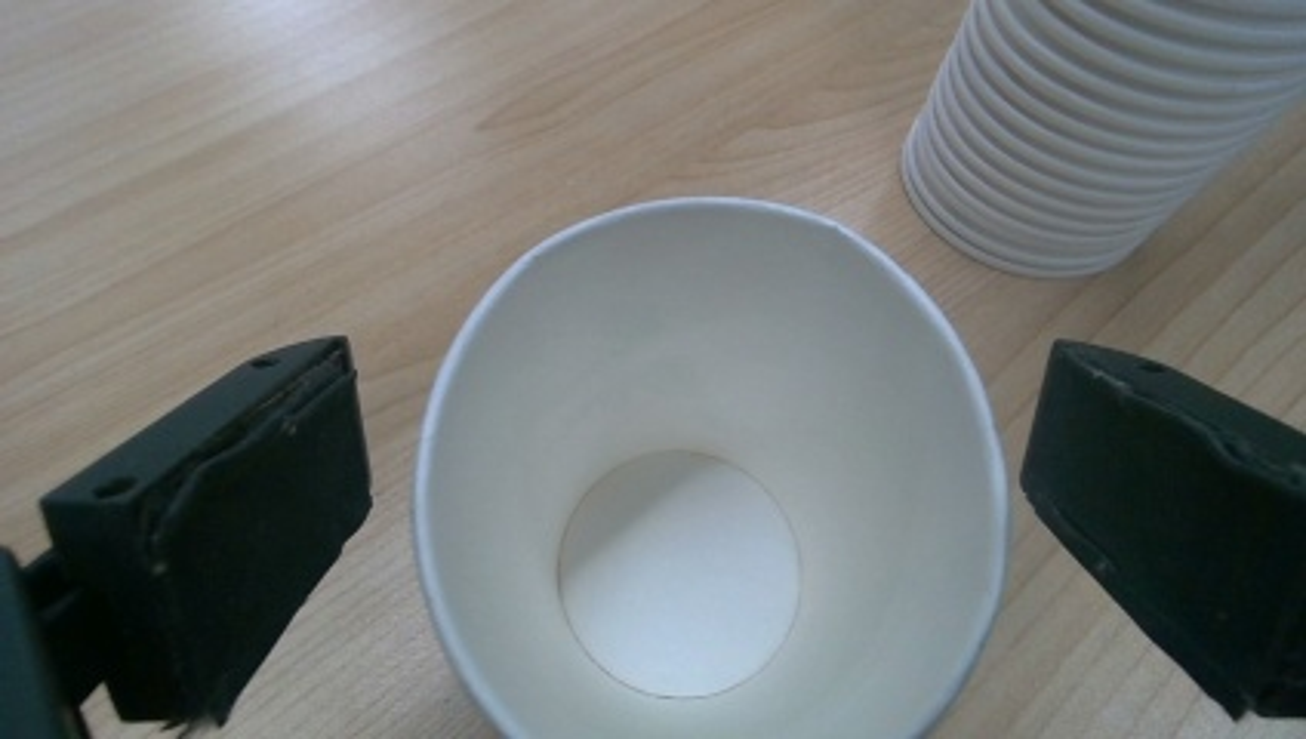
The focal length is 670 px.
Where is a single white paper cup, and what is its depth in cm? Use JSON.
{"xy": [700, 475], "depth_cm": 15.9}
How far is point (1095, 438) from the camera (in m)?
0.078
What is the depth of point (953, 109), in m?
0.171
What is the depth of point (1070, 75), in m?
0.139
